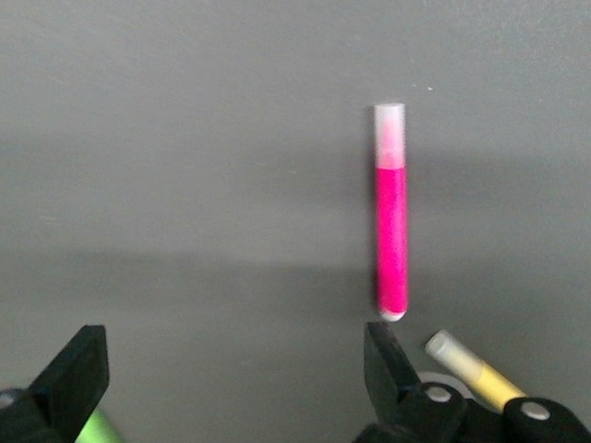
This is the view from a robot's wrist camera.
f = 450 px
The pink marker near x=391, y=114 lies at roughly 0.255 m from the camera.
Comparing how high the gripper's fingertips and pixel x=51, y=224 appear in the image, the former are lower.
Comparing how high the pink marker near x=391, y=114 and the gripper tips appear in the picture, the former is higher.
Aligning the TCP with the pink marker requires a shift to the right.
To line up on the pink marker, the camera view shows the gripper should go up.
